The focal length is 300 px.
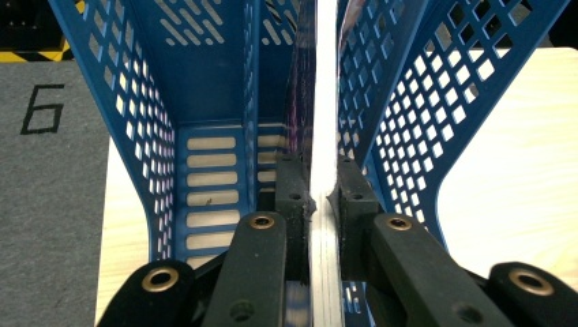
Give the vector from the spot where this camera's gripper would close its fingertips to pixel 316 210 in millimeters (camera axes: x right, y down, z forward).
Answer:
(-1, 6, -28)

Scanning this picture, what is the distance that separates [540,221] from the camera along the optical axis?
0.39 m

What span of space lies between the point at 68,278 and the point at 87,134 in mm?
472

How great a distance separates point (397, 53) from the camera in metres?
0.17

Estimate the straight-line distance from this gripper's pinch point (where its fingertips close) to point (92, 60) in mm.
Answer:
128

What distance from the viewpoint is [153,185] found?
24.1 cm

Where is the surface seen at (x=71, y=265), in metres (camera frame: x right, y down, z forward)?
(-0.622, 0.290, 0.839)

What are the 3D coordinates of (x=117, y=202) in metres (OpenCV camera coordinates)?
(-0.190, 0.043, 0.327)

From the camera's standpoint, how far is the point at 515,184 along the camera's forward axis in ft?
1.33

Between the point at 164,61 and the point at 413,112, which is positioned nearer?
the point at 164,61

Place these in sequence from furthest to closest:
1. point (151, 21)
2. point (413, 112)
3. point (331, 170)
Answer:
point (413, 112), point (151, 21), point (331, 170)

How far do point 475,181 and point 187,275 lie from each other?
43.6cm

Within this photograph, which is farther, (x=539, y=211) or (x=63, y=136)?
(x=63, y=136)

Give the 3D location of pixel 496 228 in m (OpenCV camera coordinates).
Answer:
(0.266, 0.082, 0.375)

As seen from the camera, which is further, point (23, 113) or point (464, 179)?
point (23, 113)

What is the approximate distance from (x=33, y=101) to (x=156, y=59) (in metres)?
1.11

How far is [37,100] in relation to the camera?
104.3 centimetres

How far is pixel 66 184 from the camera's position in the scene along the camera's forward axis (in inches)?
36.87

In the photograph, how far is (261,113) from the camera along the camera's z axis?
37.2cm

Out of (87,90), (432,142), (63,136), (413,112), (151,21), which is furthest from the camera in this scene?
(87,90)

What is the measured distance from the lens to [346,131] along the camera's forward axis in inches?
10.15

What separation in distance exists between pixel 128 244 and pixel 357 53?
29.1 centimetres

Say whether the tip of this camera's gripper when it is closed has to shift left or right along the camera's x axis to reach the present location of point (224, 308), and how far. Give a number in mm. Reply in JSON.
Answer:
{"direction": "left", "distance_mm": 21}

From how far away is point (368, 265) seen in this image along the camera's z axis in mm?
79

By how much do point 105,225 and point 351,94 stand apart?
11.25 inches

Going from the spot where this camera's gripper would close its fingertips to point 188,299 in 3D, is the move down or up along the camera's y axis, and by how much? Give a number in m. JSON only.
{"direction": "down", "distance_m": 0.019}

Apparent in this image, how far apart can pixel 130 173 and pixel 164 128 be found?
10.9cm
